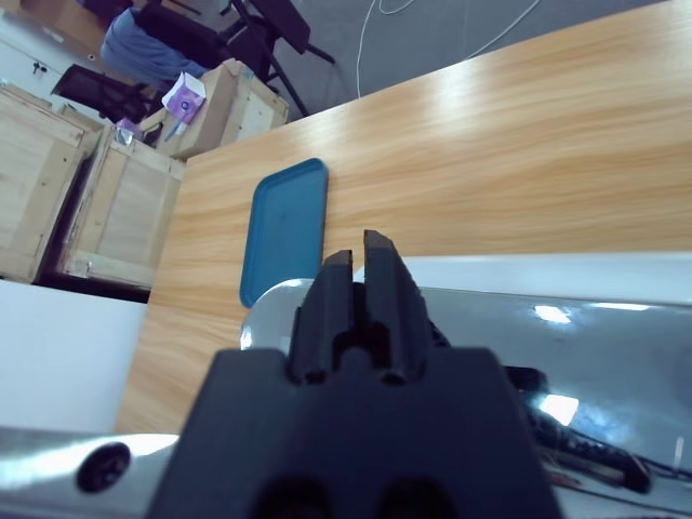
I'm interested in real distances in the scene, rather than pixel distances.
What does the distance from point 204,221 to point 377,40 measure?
1587mm

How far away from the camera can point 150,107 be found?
216.9 cm

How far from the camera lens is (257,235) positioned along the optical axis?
56.0 centimetres

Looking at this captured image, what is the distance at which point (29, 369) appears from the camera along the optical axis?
0.648m

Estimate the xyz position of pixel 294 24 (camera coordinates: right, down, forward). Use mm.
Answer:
(-284, -1177, 1497)

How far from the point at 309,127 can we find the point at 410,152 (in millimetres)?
228

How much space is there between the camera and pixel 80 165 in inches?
34.87

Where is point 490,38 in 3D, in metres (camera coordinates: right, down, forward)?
(0.559, -0.977, 1.312)

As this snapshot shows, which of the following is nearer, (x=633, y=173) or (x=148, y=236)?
(x=633, y=173)

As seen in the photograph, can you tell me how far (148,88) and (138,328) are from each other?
2.152 meters

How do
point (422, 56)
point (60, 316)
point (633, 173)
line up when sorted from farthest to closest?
point (422, 56), point (60, 316), point (633, 173)

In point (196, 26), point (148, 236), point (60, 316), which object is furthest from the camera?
point (196, 26)

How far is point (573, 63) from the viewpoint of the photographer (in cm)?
32.8

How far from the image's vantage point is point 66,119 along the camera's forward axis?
833mm

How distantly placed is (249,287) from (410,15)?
1.774 meters

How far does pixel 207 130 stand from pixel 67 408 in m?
0.901

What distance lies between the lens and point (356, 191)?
0.457 meters

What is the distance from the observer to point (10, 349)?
0.629 meters

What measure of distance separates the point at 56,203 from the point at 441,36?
1.617m

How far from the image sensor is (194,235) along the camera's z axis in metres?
0.702

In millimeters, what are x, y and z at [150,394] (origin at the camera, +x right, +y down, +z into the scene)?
(-408, 239, 638)

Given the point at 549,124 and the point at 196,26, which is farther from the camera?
the point at 196,26

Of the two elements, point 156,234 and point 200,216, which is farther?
point 156,234
